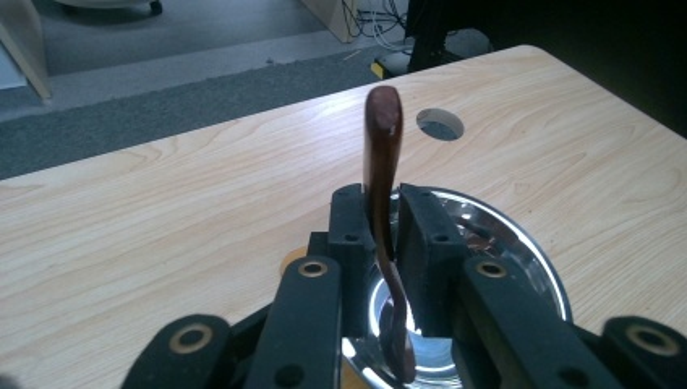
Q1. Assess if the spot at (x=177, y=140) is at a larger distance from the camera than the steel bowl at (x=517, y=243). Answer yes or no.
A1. Yes.

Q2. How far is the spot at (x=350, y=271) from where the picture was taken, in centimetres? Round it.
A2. It's about 8 centimetres away.

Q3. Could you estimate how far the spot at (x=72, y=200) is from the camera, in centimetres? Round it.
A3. I'd estimate 25 centimetres.

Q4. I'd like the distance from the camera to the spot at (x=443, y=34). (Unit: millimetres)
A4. Roughly 1356 millimetres.

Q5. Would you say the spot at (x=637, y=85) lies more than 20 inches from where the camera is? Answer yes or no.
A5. Yes.

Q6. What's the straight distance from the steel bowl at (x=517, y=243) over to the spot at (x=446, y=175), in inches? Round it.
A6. Roughly 4 inches in a straight line.

